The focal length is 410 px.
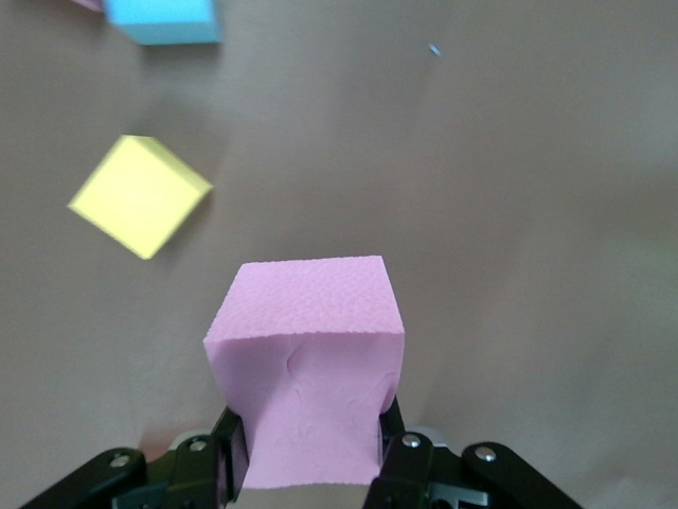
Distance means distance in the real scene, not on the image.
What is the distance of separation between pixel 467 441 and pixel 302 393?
399mm

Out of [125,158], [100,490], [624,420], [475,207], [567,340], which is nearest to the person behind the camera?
[100,490]

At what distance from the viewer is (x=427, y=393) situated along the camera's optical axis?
433 millimetres

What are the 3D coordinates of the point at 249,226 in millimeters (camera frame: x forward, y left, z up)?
(356, 80, 26)

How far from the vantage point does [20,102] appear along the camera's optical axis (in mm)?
304

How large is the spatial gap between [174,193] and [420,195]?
0.208m

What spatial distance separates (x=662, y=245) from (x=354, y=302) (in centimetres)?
44.7

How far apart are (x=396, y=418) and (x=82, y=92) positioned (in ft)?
1.082

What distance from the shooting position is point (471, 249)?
0.396 meters

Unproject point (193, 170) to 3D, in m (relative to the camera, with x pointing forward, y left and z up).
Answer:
(0.336, 0.122, 0.071)

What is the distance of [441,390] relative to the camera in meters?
0.435

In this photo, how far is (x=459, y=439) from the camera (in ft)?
1.496

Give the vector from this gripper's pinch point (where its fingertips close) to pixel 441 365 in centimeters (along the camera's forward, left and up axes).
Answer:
(26.2, -11.4, -5.4)

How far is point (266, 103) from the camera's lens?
331 mm

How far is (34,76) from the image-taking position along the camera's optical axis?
301mm

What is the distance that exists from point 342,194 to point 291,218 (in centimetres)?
4.9

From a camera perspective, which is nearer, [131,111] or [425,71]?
[131,111]

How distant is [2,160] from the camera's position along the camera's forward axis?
312 millimetres

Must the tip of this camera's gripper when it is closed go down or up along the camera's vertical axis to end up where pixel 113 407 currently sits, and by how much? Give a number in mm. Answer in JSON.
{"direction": "down", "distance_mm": 82}

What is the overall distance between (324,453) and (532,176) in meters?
0.339

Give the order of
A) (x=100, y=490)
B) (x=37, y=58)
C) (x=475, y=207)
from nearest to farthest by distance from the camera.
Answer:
(x=100, y=490), (x=37, y=58), (x=475, y=207)

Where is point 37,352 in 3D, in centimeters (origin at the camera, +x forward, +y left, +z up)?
(35.5, 26.6, -8.4)

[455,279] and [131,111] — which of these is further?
[455,279]

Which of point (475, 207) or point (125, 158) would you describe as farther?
point (475, 207)

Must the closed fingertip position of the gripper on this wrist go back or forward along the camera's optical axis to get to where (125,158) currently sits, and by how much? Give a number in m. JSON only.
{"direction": "forward", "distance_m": 0.107}

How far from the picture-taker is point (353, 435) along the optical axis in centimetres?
13.8

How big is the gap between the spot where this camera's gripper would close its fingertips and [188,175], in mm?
205
